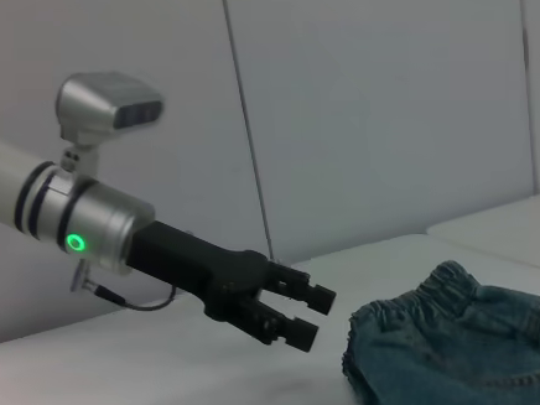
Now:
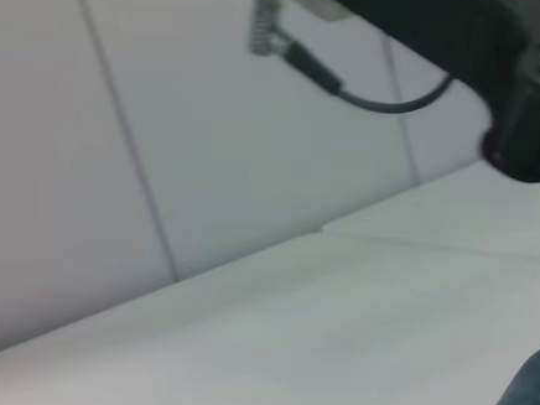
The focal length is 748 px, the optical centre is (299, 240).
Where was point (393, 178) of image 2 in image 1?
[506, 184]
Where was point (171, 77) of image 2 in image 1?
[288, 62]
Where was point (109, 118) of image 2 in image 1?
[223, 98]
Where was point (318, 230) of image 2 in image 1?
[420, 231]
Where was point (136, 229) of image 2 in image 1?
[237, 211]
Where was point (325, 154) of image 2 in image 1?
[437, 152]
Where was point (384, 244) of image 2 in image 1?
[488, 258]
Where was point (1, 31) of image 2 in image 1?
[128, 4]
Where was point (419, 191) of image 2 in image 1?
[533, 200]
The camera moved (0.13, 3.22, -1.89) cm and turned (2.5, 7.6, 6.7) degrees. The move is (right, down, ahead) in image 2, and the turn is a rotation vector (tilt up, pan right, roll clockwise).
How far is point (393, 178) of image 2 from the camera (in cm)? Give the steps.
Match in image 1: (506, 184)
Lens distortion: small
Without the rotation = (506, 184) rotated by (-2.5, -7.6, -6.7) degrees = (396, 200)
Shift in y = 200 - 178 = 22 px
Pixels from centre = 200 - 240 = -40 px
Depth = (focal length * move down - pixels from centre * move ahead) / shift = (748 * 3.22 - (-40) * (-1.89)) / 22 = (2408.56 - 75.6) / 22 = 2332.96 / 22 = 106.0 cm
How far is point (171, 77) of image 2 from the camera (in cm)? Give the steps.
Match in image 1: (288, 62)
Lens distortion: small
Without the rotation = (288, 62) rotated by (-2.5, -7.6, -6.7) degrees = (170, 102)
Shift in y = 102 - 77 = 25 px
Pixels from centre = 102 - 240 = -138 px
Depth = (focal length * move down - pixels from centre * move ahead) / shift = (748 * 3.22 - (-138) * (-1.89)) / 25 = (2408.56 - 260.82) / 25 = 2147.74 / 25 = 85.9 cm
